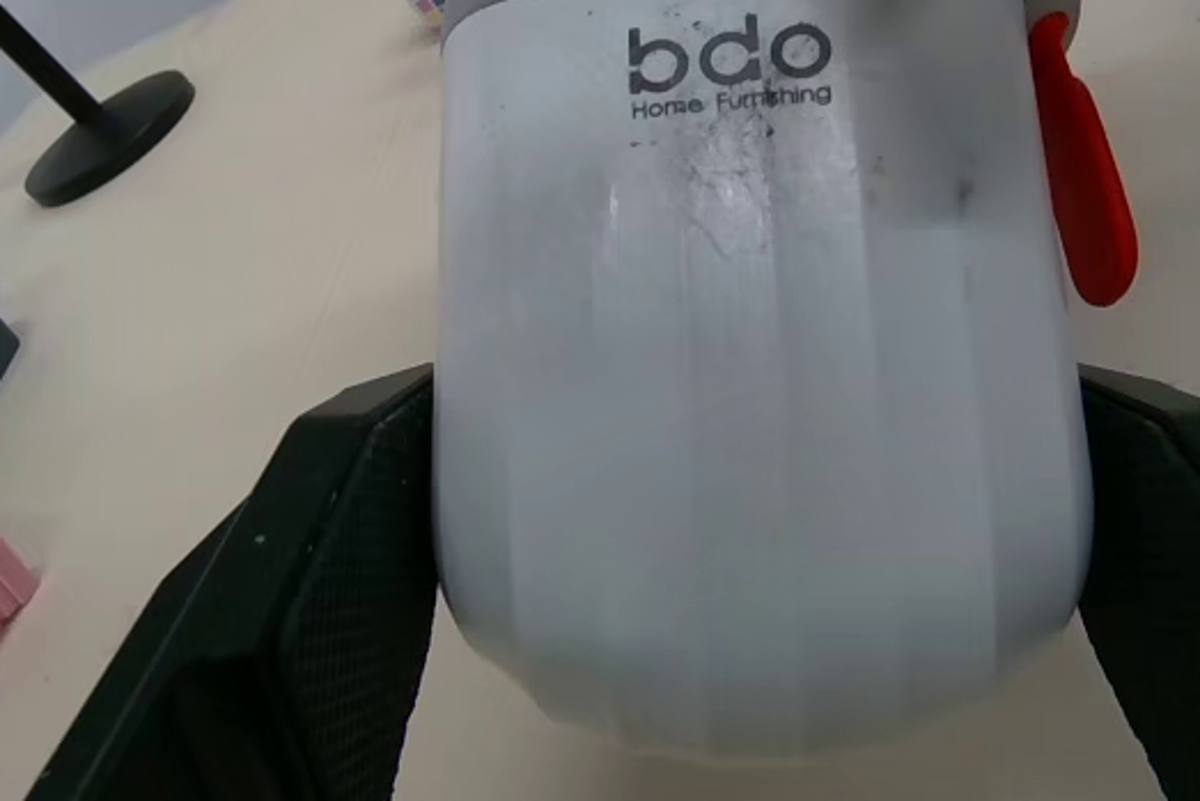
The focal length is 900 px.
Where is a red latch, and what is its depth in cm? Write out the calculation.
Pixel: (1091, 207)
Opposite edges: (1042, 21), (1116, 301)
Apparent size = √((1116 - 1042)² + (301 - 21)²) = 290 px
Real size ≈ 3.2 cm
Depth = focal length · real size / apparent size = 900 · 3.2 / 290 = 9.9 cm
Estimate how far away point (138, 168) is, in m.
0.457
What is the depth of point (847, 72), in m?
0.079
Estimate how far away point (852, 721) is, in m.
0.072
